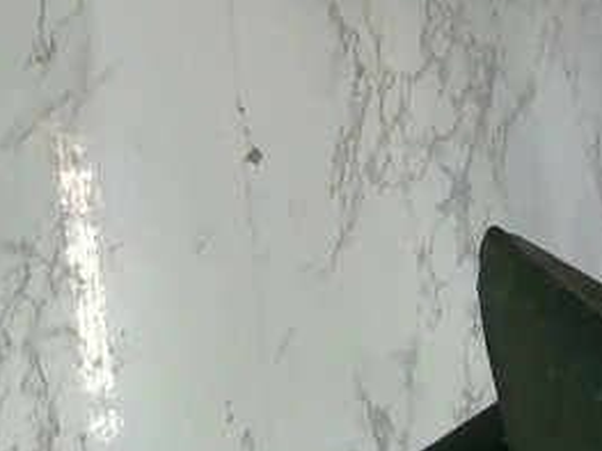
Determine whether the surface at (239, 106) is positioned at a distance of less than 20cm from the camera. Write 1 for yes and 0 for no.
0
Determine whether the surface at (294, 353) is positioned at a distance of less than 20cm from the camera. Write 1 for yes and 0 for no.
0
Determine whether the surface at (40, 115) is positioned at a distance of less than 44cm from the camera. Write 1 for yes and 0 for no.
1
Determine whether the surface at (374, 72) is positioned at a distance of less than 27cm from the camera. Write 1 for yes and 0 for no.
0
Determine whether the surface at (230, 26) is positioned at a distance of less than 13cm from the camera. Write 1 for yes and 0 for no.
0
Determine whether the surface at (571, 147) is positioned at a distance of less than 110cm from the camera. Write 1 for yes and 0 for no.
1
